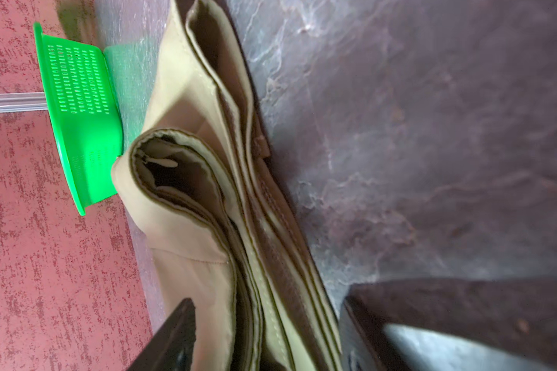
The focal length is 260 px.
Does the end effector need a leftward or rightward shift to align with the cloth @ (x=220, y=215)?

left

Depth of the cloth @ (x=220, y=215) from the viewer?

around 12.6 cm

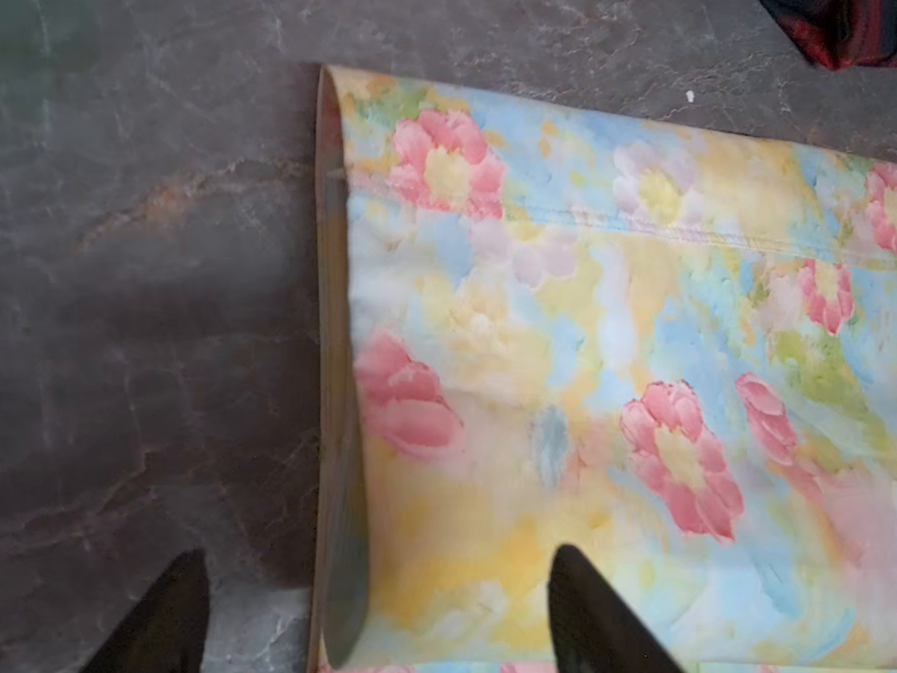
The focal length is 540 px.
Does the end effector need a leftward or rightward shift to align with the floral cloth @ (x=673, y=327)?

right

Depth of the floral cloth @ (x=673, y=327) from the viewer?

around 19.5 cm

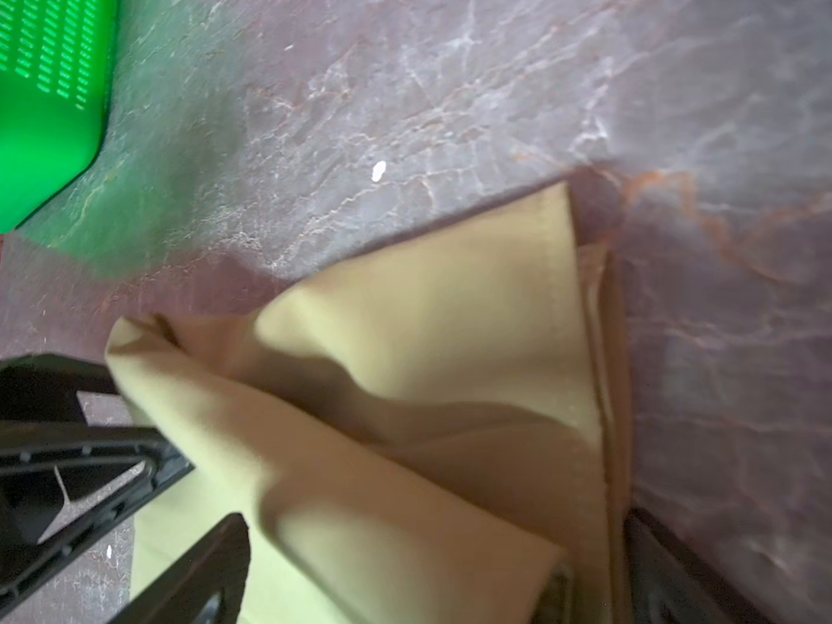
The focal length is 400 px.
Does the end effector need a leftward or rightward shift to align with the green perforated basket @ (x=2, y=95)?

left

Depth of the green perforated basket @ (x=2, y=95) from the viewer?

around 28.7 cm

